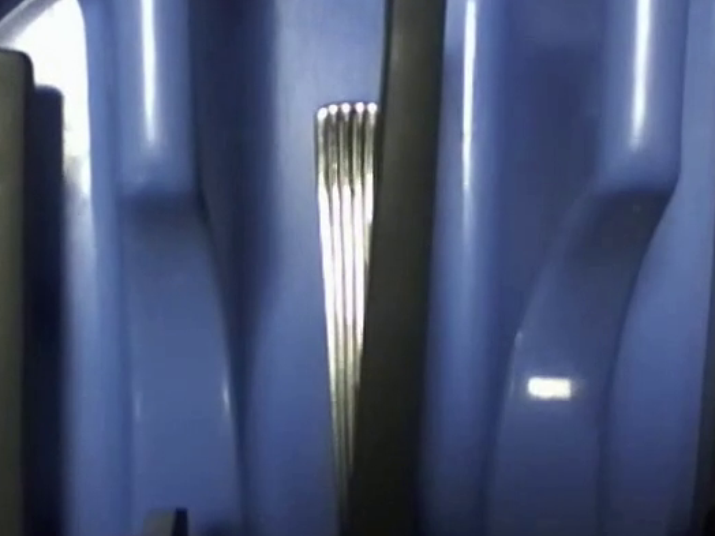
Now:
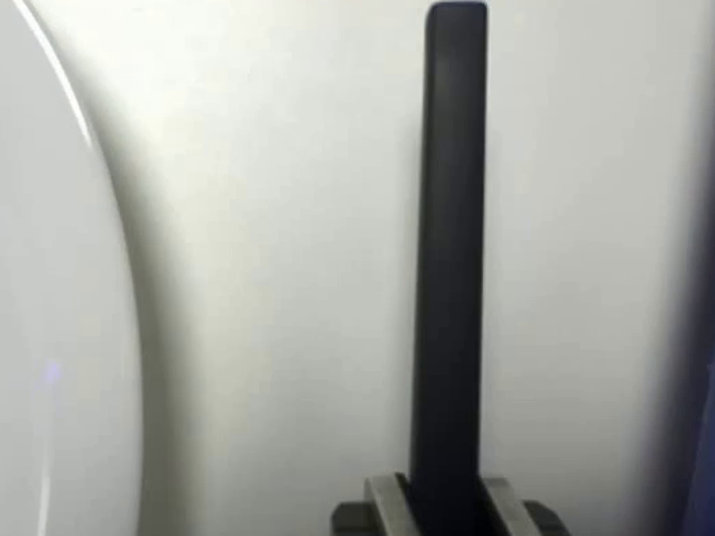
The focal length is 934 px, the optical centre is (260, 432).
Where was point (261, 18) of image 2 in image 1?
out of view
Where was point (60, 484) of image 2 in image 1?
out of view
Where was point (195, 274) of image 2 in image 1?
out of view
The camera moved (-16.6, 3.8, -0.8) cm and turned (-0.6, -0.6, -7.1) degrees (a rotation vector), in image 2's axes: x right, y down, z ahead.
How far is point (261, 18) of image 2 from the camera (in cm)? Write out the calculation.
Match in image 1: out of view, so can't triangulate
Depth by eye: about 18.5 cm
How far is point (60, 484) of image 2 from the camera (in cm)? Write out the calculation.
Match in image 1: out of view, so can't triangulate
Depth by eye: about 17.8 cm
